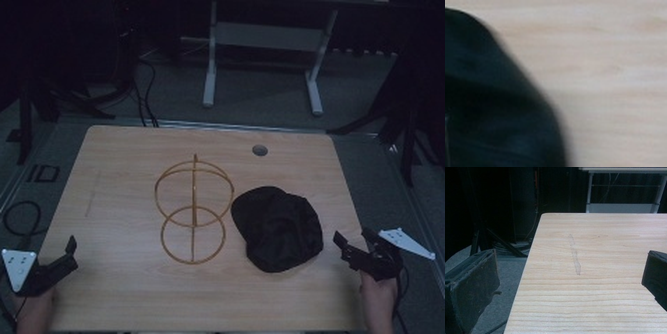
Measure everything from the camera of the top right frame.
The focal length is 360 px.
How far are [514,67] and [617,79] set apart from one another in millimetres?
101

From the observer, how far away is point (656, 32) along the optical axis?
0.319m

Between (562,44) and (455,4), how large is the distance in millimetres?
175

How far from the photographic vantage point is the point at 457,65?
18.3 cm

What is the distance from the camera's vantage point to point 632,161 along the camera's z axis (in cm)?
21.6

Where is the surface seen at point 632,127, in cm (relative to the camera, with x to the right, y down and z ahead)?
(5.0, 2.9, 23.7)

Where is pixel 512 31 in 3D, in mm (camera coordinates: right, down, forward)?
(-43, -51, 364)

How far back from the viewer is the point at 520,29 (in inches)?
14.36

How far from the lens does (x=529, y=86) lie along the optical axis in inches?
8.16

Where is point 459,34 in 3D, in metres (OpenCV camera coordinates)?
(-0.050, -0.025, 0.189)

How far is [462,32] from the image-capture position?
190 mm

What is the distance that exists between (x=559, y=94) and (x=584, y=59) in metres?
0.047

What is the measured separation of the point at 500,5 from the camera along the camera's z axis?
0.412 metres

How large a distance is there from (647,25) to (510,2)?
0.532ft

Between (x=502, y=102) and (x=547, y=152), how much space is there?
3.6cm

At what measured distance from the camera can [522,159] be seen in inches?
7.22

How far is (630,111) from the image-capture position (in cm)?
24.9

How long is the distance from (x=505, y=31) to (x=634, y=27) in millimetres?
124
